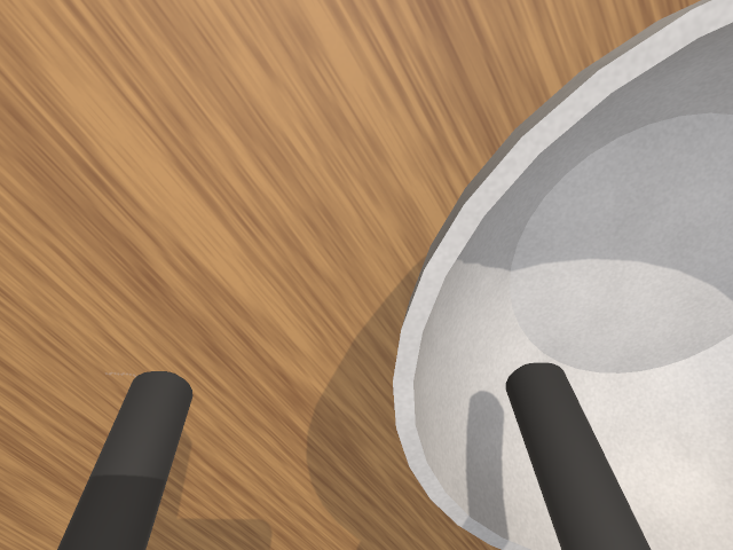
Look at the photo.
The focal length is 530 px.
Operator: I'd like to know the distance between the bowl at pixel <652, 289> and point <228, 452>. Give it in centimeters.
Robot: About 10.6 cm.
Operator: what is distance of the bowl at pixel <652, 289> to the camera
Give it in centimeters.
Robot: 10.9 cm or so.
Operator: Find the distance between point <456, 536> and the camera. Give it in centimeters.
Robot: Around 16.0 cm.
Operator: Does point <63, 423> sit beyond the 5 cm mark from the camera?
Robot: Yes
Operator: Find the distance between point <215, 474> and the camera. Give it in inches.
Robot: Approximately 5.5 in.
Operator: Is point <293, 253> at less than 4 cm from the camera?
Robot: No
